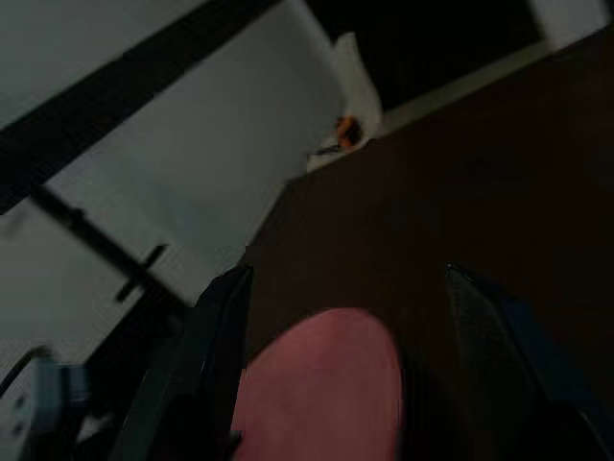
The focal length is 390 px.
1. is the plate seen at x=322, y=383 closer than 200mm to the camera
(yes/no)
No
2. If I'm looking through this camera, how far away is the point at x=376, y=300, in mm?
371mm
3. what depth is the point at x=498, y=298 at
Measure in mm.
86mm
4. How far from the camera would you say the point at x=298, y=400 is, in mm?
286mm
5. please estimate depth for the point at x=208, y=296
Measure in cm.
9.2cm
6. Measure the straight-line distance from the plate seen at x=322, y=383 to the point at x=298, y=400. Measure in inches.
0.9in
